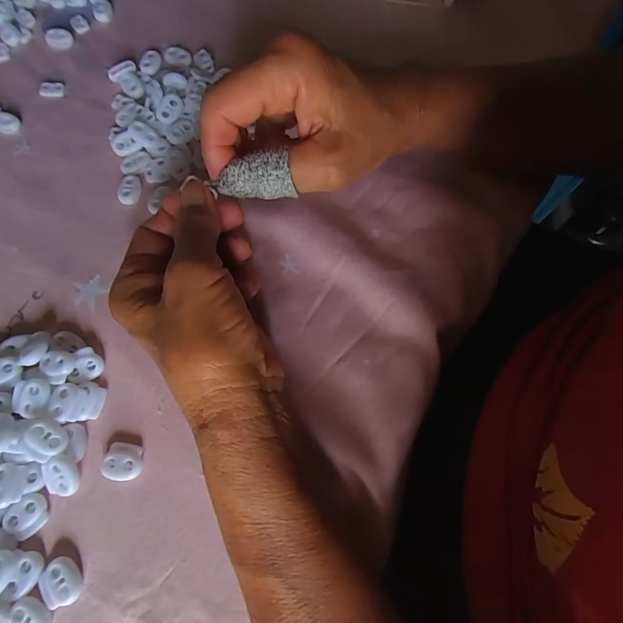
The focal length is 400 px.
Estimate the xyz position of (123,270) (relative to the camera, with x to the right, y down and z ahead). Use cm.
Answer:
(-9.3, -2.0, 19.7)

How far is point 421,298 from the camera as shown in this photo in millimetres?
246

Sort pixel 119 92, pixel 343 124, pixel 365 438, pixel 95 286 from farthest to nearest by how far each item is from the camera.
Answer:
1. pixel 119 92
2. pixel 95 286
3. pixel 365 438
4. pixel 343 124

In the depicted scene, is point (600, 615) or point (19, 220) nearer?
point (600, 615)

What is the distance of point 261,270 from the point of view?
10.41 inches

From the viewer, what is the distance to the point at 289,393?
0.229 m

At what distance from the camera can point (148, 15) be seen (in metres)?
0.345

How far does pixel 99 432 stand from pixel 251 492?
0.119 meters

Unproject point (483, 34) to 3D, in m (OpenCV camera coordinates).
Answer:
(0.148, -0.238, 0.342)

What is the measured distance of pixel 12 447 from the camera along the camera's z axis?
0.701 ft

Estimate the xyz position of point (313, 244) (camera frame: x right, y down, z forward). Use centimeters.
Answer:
(0.1, -4.4, 26.0)

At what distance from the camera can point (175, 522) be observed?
0.699 ft

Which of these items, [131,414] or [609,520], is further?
[131,414]

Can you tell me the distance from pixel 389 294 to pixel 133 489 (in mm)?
184

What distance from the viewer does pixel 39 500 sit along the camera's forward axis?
21.5cm

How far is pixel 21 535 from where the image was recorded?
20.9 cm

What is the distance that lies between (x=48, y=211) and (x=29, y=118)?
0.092 metres

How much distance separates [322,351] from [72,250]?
0.182 metres

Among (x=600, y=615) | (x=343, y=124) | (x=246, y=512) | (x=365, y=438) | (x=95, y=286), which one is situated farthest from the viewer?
(x=95, y=286)

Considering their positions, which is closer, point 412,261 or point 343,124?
point 343,124

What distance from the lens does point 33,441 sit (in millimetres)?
211

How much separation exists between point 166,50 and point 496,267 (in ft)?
1.012

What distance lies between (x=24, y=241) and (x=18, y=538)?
0.599 feet
